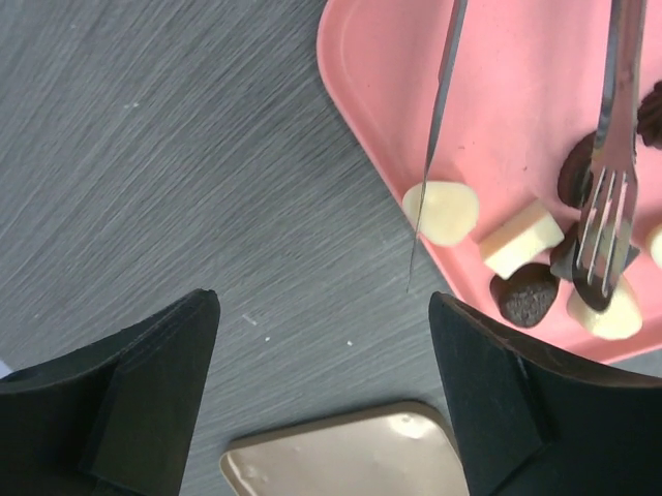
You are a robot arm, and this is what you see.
**Question:** For point (445,114) and point (36,100), whose distance to the camera is larger?
**Answer:** point (36,100)

**Question:** What's the camera's distance to point (407,68) (metres)?
**Answer:** The depth is 0.181 metres.

**Question:** Let me check the distance from point (445,114) to point (435,366). Measure in metres.
**Answer:** Around 0.147 metres, point to point.

**Question:** In this picture, how far from the camera is point (538,166) (metres)?
**Answer:** About 0.184 metres from the camera.

**Question:** Estimate the camera's range to point (33,217). Measure in metres.
**Answer:** That's 0.276 metres.

**Question:** Camera-to-point (326,274) range (metres)?
**Answer:** 0.239 metres.

**Question:** How distant is point (538,166) from point (33,217) (metres)?
**Answer:** 0.313 metres

**Question:** What's the camera depth reading for point (435,366) (metres)?
**Answer:** About 0.246 metres from the camera.

